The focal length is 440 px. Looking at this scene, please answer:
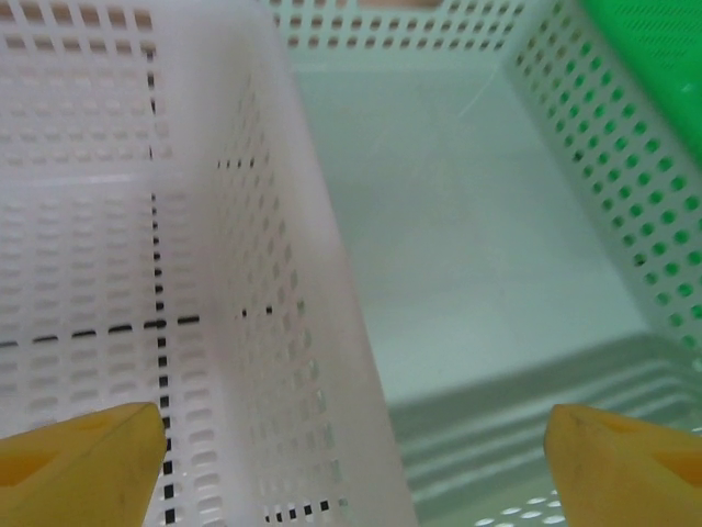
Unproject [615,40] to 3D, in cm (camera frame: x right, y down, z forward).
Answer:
(17.3, -14.6, 27.9)

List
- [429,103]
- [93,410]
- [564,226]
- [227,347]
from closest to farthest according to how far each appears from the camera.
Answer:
1. [93,410]
2. [227,347]
3. [564,226]
4. [429,103]

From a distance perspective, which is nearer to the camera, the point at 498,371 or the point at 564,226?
the point at 498,371

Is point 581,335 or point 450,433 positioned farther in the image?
point 581,335

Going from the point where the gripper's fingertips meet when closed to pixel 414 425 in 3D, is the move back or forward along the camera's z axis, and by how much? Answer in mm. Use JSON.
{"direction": "forward", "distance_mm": 133}

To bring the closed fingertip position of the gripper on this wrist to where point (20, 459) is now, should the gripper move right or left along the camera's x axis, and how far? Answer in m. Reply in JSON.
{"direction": "left", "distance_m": 0.056}

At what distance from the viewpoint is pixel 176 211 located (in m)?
0.25

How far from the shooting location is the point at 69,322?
0.21 meters

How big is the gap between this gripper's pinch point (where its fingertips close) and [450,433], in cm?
15.6

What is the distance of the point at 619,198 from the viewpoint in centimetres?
29.7

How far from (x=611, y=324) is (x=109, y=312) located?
0.994 feet

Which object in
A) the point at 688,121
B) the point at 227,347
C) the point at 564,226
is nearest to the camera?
the point at 227,347

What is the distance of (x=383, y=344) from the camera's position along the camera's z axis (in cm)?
24.2

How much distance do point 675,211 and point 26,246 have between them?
368 millimetres

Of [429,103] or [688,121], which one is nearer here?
[688,121]

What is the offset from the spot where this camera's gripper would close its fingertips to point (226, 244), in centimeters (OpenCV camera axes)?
(-6.3, -4.5, 12.4)

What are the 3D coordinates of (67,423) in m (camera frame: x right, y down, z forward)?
(-0.053, 0.030, 0.081)

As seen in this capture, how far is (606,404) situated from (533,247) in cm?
10.8

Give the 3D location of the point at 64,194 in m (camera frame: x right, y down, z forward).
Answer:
(-0.153, -0.038, 0.232)

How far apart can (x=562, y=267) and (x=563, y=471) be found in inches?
9.36

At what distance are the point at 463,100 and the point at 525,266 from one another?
148mm

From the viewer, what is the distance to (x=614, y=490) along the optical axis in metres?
0.07

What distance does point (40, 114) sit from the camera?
0.691 feet

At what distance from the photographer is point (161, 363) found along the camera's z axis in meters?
0.21

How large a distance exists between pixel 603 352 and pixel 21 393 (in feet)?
1.05

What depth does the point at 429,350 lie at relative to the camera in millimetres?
247

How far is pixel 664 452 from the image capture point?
0.07 m
